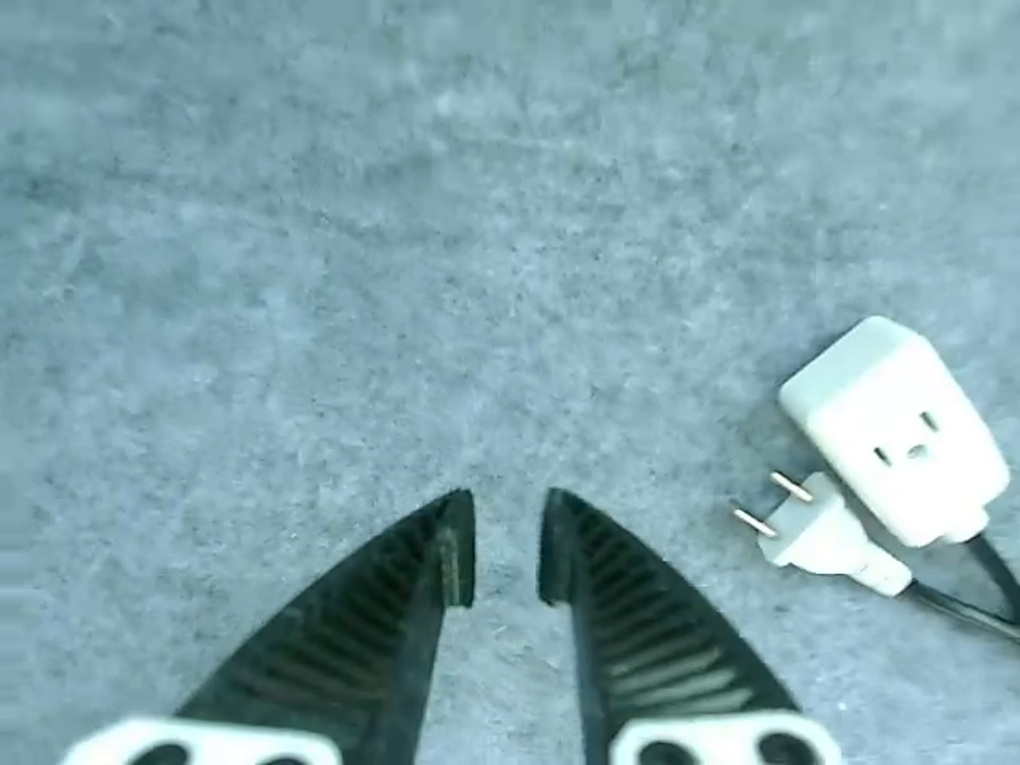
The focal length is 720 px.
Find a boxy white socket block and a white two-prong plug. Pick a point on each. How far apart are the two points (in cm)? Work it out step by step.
Boxy white socket block: pixel (880, 405), depth ≈ 15.6 cm
White two-prong plug: pixel (813, 533), depth ≈ 17.5 cm
Difference across the image ≈ 3.2 cm
Depth difference = 17.5 − 15.6 = 1.9 cm
Distance = √(difference across the image² + depth difference²) = √(3.2² + 1.9²) = 3.7 cm
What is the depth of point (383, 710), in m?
0.082
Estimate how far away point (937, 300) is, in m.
0.169
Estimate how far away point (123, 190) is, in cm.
16.0
